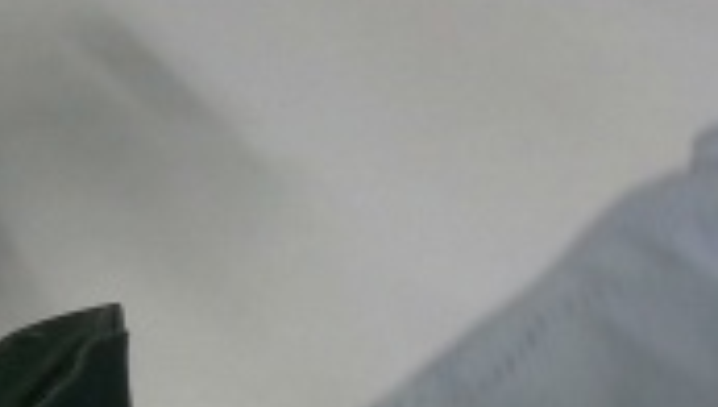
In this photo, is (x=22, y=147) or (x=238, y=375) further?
(x=22, y=147)

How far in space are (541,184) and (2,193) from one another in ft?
0.657

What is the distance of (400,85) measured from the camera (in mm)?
367

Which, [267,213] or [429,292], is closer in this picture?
[429,292]

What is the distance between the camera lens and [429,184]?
0.318m

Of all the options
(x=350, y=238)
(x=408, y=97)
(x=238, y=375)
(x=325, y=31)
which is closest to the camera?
(x=238, y=375)

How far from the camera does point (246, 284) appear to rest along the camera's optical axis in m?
0.293

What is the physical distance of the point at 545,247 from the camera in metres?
0.286

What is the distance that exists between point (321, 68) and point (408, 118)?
5.5 centimetres

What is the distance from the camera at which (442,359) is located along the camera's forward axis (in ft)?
0.788

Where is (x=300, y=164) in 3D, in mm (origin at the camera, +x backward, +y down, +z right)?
(-337, -14, -21)

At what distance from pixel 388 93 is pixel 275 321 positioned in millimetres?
123

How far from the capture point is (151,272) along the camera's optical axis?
0.303 metres

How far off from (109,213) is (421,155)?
11.4 centimetres

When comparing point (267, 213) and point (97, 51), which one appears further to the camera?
point (97, 51)

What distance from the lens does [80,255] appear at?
316 millimetres

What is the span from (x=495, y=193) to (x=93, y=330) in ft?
0.773

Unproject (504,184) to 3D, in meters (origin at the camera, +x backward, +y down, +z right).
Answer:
(-0.313, -0.006, 0.050)

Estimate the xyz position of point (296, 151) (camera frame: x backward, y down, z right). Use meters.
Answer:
(-0.343, -0.019, -0.023)

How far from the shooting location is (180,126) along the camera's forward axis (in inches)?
14.40

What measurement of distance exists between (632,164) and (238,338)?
14.7cm

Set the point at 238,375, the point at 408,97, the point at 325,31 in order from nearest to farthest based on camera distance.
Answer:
1. the point at 238,375
2. the point at 408,97
3. the point at 325,31

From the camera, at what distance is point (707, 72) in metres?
0.347
